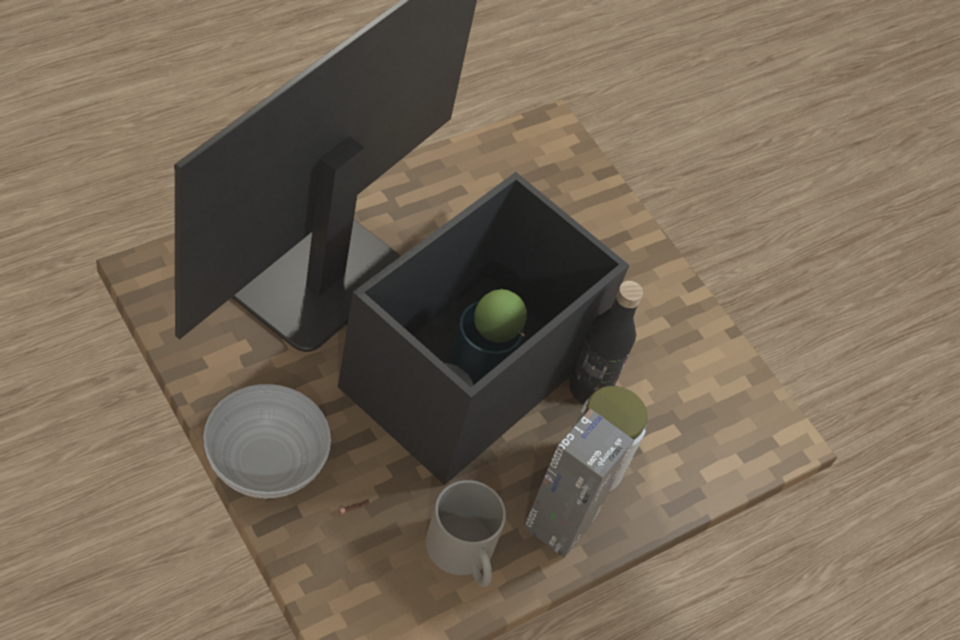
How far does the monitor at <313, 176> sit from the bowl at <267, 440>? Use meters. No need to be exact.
0.3 m
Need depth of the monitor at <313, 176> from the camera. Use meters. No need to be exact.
1.9 m
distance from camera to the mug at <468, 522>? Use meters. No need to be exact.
1.9 m
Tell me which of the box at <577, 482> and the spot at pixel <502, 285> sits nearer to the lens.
The box at <577, 482>
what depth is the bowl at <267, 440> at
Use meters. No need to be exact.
1.9 m
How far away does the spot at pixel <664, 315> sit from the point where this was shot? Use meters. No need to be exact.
2.2 m
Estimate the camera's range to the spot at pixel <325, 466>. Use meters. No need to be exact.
1.9 m
